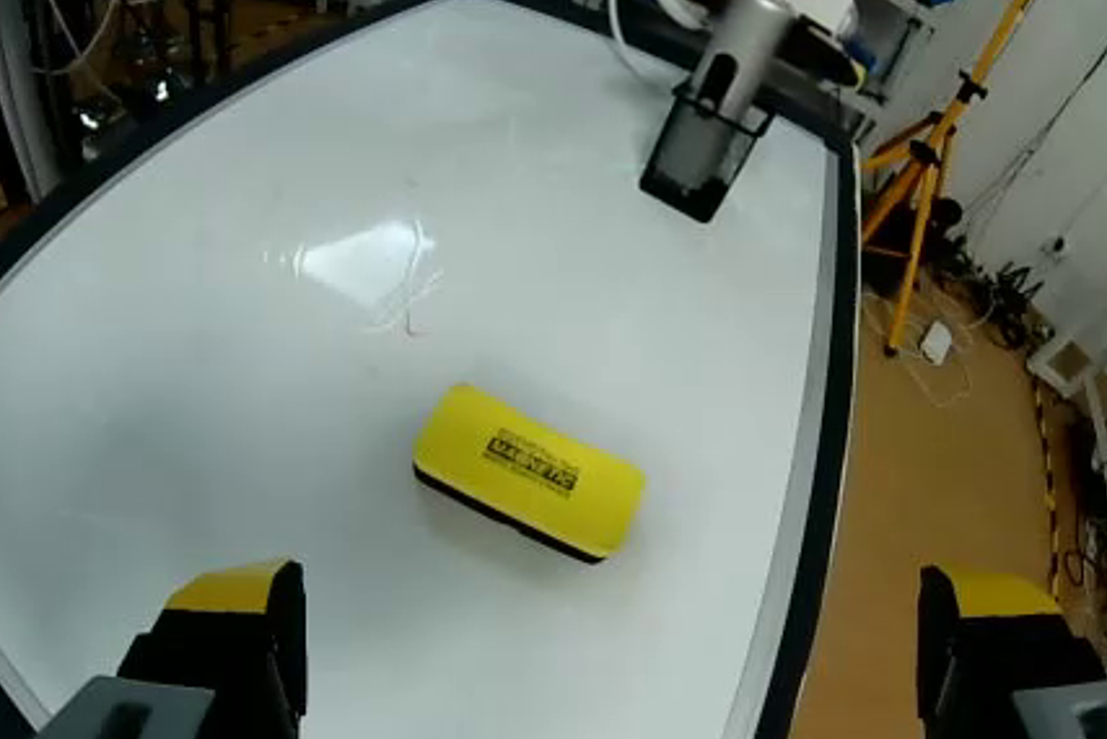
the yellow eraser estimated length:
109 mm
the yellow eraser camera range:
252 mm
